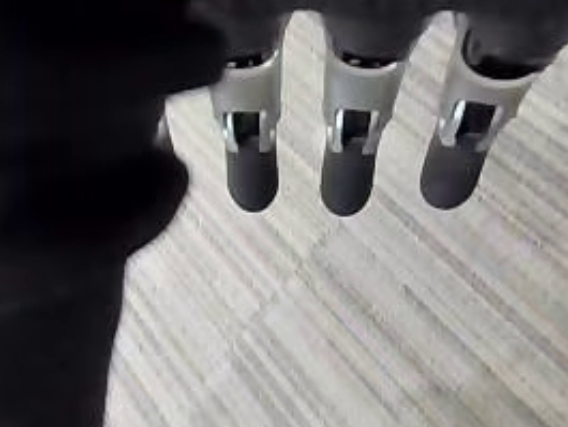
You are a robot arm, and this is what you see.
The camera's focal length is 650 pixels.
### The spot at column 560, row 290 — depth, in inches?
Its depth is about 22.8 inches.

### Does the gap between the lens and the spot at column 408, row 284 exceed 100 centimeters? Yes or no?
no

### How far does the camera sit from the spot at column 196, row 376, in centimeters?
It's 73.4 centimeters away.

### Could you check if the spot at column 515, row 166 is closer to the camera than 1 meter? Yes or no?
yes

